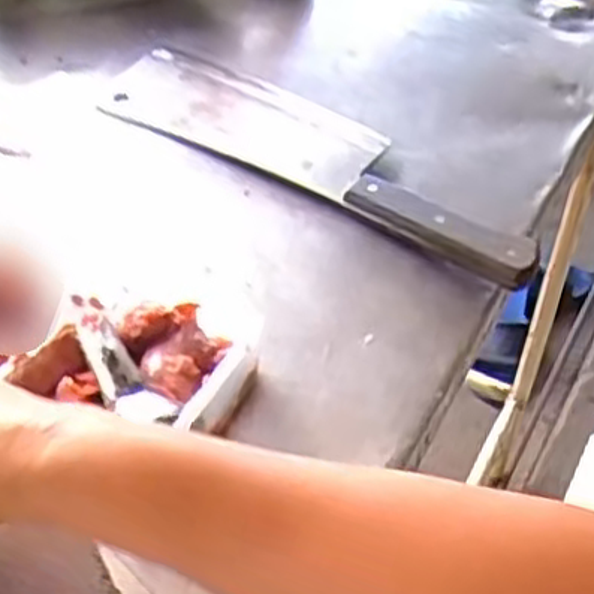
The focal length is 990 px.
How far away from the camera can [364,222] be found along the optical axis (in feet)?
2.199

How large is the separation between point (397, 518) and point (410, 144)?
0.439 metres

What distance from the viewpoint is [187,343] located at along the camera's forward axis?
1.935 ft

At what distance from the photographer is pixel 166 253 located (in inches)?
25.61

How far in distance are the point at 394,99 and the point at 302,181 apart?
0.378ft

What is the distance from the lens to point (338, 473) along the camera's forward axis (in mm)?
343

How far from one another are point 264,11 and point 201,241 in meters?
0.313

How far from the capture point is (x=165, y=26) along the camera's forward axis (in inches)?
34.88

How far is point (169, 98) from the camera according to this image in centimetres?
77.3

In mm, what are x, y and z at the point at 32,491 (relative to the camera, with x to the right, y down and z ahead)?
(-90, 67, 336)

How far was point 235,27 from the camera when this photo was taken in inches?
35.21

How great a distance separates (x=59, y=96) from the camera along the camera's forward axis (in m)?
0.821

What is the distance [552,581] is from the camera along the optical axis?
0.331 m

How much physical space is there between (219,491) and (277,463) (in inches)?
0.88

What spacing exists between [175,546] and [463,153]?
477 mm

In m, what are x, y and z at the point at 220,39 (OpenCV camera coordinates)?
(-0.065, -0.217, 0.900)

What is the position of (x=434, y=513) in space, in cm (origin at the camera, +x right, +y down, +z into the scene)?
(4.8, 7.6, 34.0)

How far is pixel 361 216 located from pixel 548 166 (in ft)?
0.526
